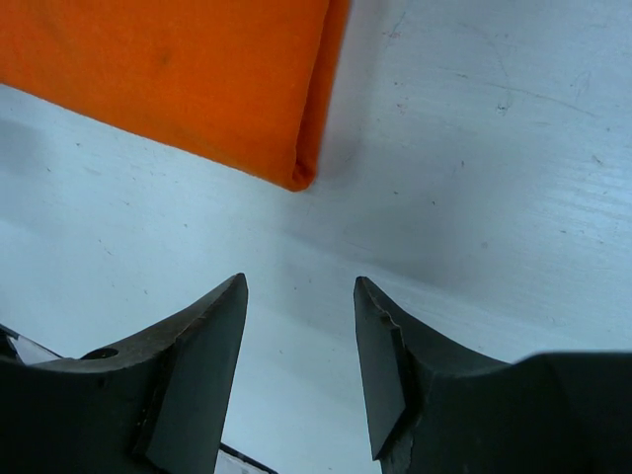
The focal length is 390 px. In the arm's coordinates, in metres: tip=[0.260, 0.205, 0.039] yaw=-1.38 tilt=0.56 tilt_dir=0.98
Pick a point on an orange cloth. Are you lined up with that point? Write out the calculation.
Orange cloth: pixel (224, 81)
Going straight down, the gripper lands at: (326, 254)
Gap right in the picture ≈ -0.031 m
Gap up in the picture ≈ 0.071 m
Picture right, in the arm's axes = (cos(yaw), sin(yaw)) = (cos(-1.38), sin(-1.38)) = (0.190, -0.982)
Picture up, in the arm's axes = (-sin(yaw), cos(yaw)) = (0.982, 0.190)
Move = gap right × picture right + gap up × picture up = -0.031 × (0.190, -0.982) + 0.071 × (0.982, 0.190) = (0.064, 0.044) m
Goal = tip + move = (0.260, 0.205) + (0.064, 0.044) = (0.324, 0.249) m
Distance to move = √(0.064² + 0.044²) = 0.078 m
Lined up (within 0.02 m)? 0.078 ≥ 0.02, so no
